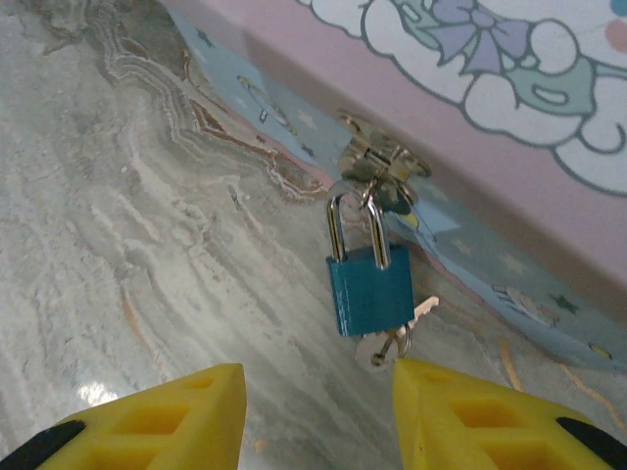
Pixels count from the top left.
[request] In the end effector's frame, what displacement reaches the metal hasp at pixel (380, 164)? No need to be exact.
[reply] right: 13 mm, up: 50 mm and forward: 15 mm
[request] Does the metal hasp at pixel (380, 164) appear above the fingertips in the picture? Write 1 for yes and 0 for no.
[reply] 1
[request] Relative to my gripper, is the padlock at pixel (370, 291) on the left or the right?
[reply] right
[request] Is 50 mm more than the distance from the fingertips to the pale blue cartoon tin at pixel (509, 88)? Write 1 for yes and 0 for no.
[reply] 0
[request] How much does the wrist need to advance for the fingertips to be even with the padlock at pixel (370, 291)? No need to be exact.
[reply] about 27 mm
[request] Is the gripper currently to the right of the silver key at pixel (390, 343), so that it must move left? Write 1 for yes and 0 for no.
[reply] 0
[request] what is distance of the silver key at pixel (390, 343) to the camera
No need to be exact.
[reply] about 127 mm
